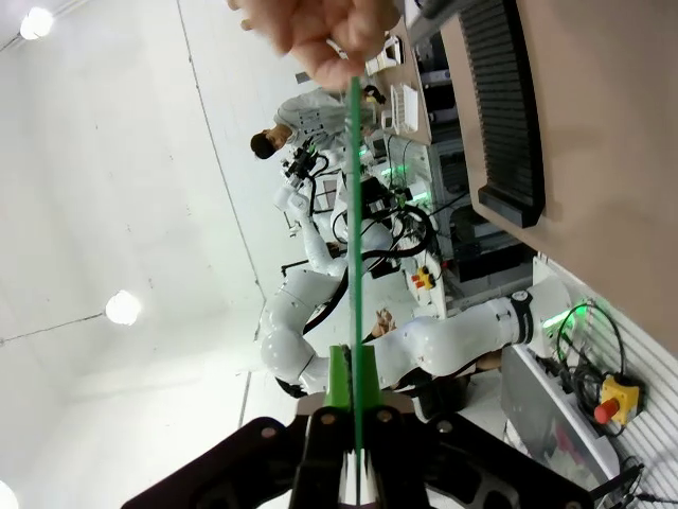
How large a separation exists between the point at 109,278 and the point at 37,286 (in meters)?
1.337

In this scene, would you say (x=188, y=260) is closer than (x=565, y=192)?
No

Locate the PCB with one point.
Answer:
(355, 203)

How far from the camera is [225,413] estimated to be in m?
3.620

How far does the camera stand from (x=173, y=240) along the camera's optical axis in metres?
4.889

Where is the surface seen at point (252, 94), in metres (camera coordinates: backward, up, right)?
(-4.277, 2.058, -1.076)

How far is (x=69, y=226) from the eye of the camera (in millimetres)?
4506

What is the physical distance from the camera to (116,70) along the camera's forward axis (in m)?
3.825

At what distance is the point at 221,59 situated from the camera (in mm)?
4023

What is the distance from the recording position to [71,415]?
12.495ft

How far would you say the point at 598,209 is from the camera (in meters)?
0.435

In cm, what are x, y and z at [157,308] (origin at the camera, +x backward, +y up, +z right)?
(-526.7, -67.8, -276.1)

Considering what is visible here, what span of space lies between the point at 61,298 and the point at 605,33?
6588 millimetres

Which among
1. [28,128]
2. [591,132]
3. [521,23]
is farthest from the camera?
[28,128]

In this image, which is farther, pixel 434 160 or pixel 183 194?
pixel 183 194

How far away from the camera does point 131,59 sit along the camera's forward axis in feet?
12.503

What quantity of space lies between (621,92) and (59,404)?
6.251m

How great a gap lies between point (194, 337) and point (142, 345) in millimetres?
916
